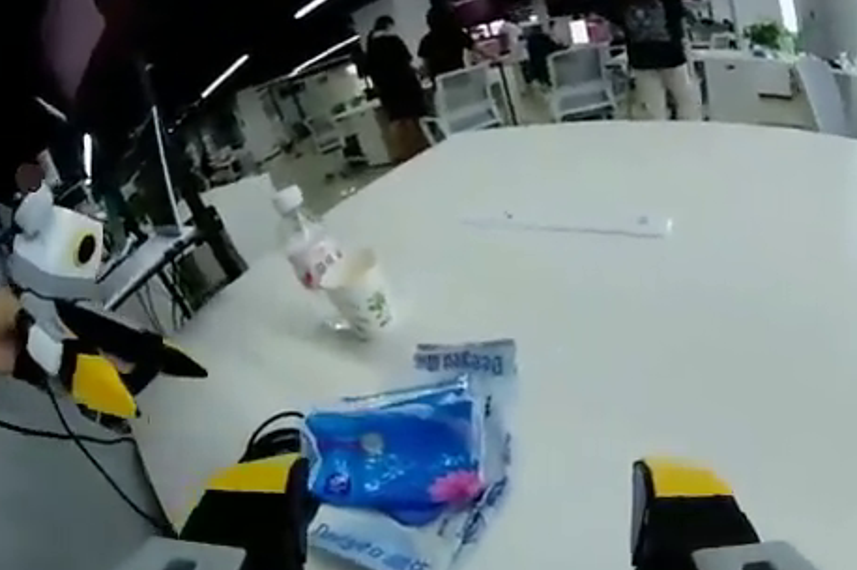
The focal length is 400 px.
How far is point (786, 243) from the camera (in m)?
0.360
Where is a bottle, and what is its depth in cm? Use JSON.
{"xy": [311, 251], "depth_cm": 40.9}
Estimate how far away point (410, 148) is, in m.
3.688
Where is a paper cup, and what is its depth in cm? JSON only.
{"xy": [354, 283], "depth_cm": 38.3}
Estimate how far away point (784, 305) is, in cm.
29.3
